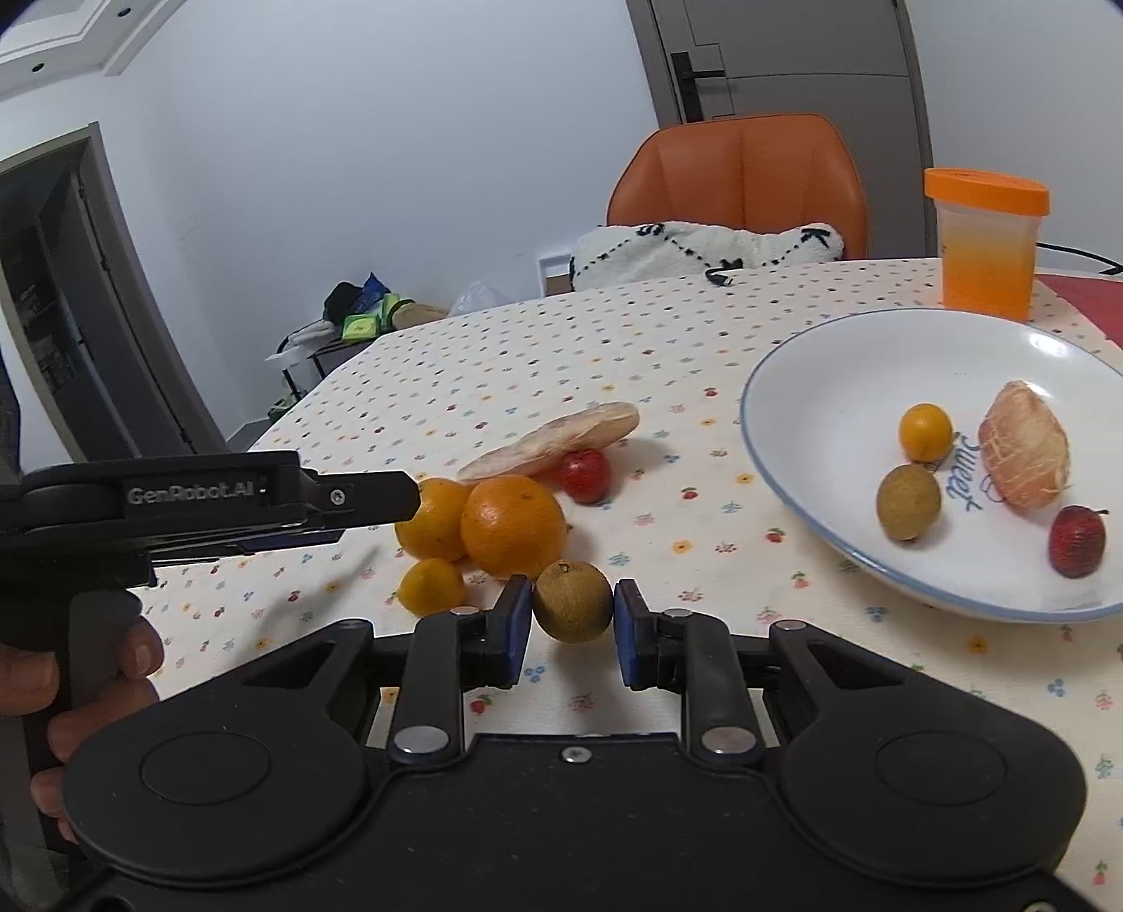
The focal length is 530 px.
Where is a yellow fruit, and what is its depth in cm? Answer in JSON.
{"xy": [512, 524], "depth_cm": 18.8}
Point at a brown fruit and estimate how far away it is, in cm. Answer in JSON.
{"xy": [570, 593], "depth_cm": 12.6}
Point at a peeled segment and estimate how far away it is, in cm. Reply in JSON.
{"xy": [1023, 438], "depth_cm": 14.5}
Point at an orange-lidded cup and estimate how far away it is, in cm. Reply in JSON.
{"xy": [992, 213], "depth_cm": 22.9}
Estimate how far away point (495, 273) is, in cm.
173.0
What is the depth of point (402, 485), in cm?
16.3
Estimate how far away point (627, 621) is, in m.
0.106
